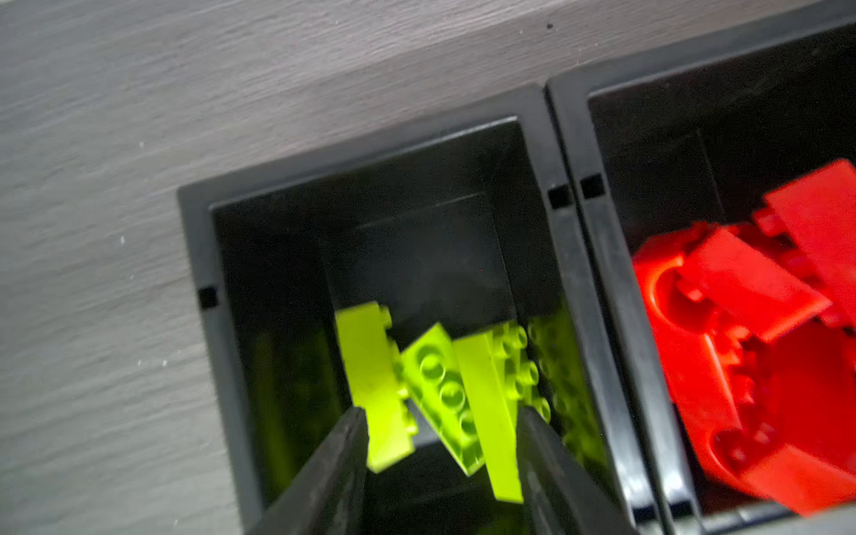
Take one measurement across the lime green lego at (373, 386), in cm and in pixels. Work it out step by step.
Actual size ≈ 2.2 cm
Opposite edges: (351, 392), (399, 381)
Apparent size = √((399 - 351)² + (392 - 381)²) = 49 px
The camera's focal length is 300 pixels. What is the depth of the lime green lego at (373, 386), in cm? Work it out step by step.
Distance from the camera = focal length × actual size / apparent size = 300 × 2.2 / 49 = 13.5 cm
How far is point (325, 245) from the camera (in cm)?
17.0
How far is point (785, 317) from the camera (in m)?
0.09
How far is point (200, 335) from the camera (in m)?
0.17
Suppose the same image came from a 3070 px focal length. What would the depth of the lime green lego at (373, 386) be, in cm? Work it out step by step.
Distance from the camera = focal length × actual size / apparent size = 3070 × 2.2 / 49 = 137.8 cm
